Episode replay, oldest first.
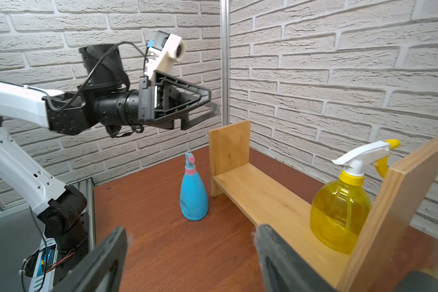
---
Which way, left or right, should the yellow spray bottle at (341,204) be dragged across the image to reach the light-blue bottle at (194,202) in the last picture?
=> left
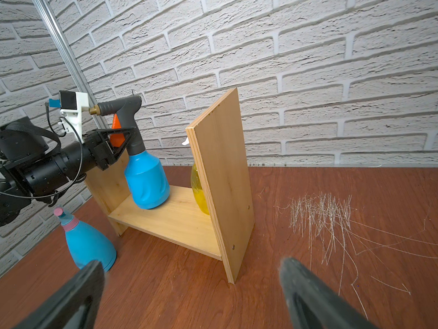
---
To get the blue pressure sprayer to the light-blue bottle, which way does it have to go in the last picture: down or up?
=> down
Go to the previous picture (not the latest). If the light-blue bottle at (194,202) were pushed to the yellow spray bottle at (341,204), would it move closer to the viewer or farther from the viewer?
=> closer
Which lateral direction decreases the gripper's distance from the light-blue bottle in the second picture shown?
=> left
